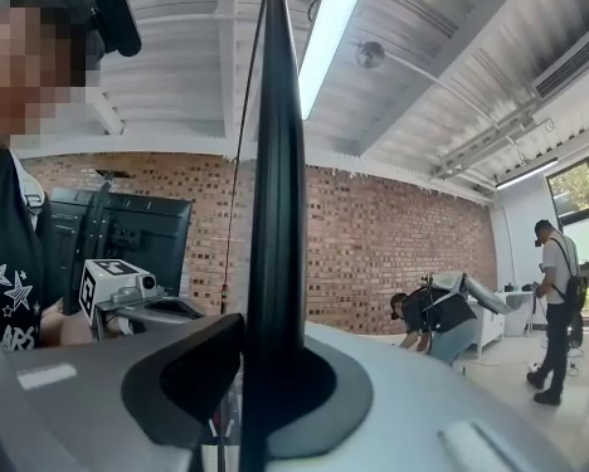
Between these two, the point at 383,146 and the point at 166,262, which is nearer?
the point at 166,262

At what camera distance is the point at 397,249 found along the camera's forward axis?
2.081 meters

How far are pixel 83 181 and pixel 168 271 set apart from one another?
5.791 feet

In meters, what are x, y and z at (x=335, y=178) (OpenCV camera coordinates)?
(0.451, -0.617, 2.014)

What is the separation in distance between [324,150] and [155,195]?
184.8 cm

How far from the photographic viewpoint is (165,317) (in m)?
0.162

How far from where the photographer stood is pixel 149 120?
58.68 inches

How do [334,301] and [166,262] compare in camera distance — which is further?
[334,301]

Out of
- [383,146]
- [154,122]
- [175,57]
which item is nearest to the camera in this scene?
[175,57]

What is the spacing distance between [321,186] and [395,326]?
1.701 m

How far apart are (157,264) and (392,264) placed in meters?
2.153

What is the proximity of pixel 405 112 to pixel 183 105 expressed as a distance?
2119 millimetres

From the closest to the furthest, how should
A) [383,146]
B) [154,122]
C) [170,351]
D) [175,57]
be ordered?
[170,351] < [175,57] < [154,122] < [383,146]

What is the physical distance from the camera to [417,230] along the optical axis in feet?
7.310

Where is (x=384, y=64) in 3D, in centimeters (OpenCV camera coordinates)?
(78.5, -133.0, 116.0)

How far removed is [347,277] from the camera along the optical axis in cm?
185.2

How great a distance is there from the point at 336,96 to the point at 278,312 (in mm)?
1994

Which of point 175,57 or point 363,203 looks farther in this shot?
point 363,203

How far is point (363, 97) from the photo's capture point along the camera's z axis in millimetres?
1528

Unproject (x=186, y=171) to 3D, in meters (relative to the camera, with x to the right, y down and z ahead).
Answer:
(-1.030, -0.625, 1.590)

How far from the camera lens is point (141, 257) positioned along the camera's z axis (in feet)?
2.858

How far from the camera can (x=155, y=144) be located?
60.36 inches

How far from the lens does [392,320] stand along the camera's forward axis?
1.929 m
